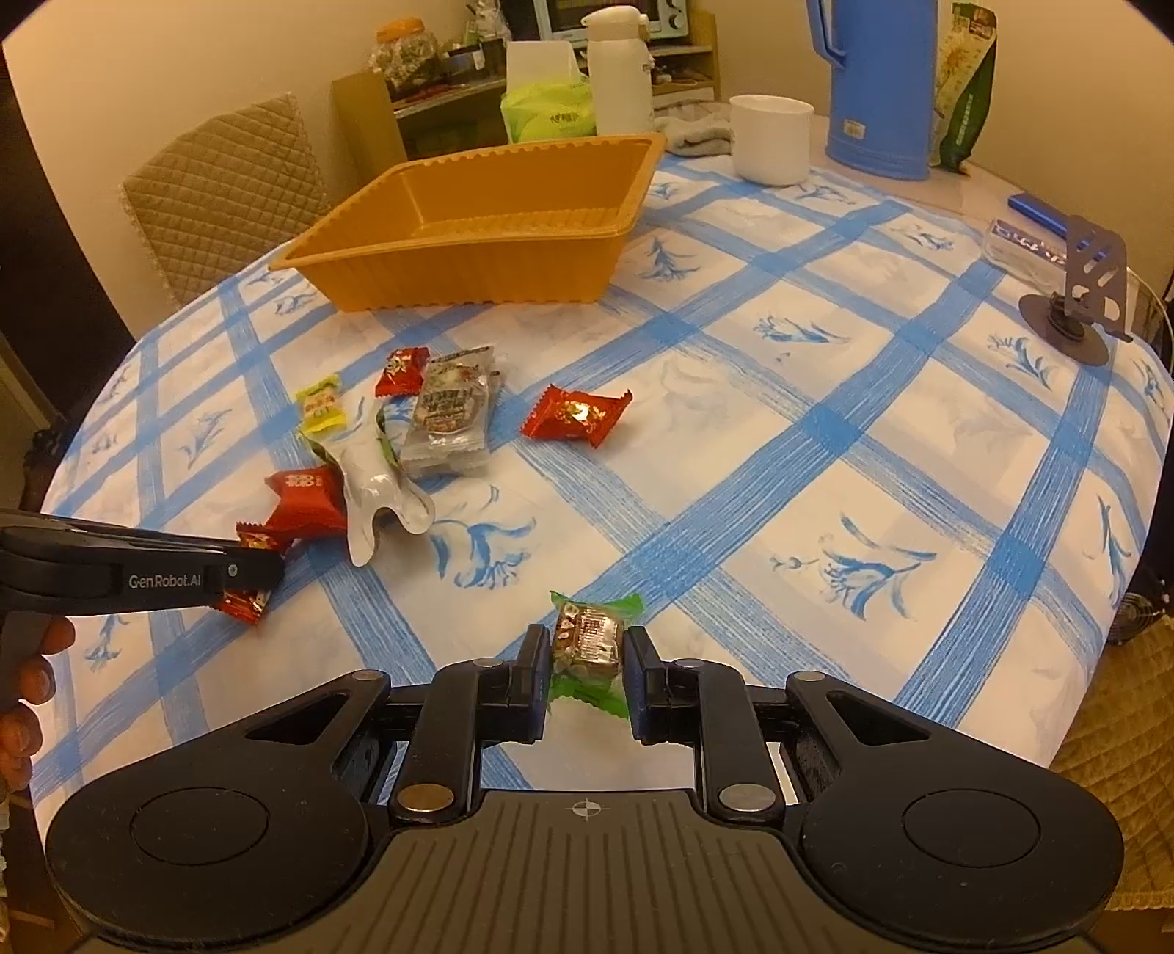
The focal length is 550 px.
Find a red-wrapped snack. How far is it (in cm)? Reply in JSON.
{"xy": [564, 415], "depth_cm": 25.8}
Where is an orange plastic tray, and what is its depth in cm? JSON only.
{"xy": [523, 233], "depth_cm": 28.4}
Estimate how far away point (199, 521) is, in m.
0.28
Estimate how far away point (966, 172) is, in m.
0.49
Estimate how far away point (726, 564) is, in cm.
21.8
